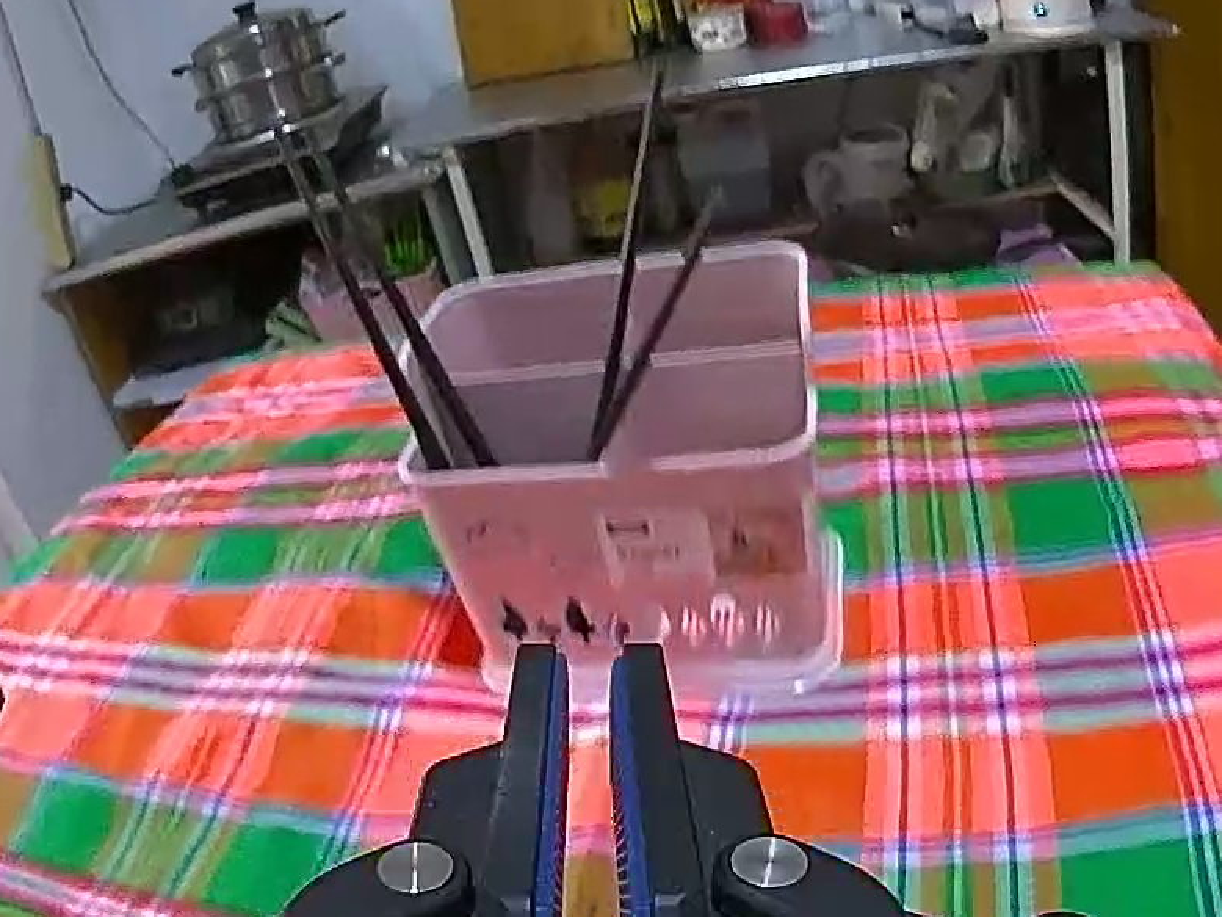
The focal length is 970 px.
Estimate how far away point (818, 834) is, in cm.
29.2
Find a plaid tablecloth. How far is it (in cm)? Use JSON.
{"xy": [1133, 574], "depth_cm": 34.0}
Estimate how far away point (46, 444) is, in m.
1.445
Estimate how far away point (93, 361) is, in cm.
155.8
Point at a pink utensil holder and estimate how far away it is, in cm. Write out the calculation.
Position in the image: (641, 471)
Opposite edges: (408, 497), (815, 460)
Apparent size = √((815 − 408)² + (497 − 460)²) = 409 px
Real size ≈ 14.2 cm
Depth = focal length × real size / apparent size = 970 × 14.2 / 409 = 33.7 cm
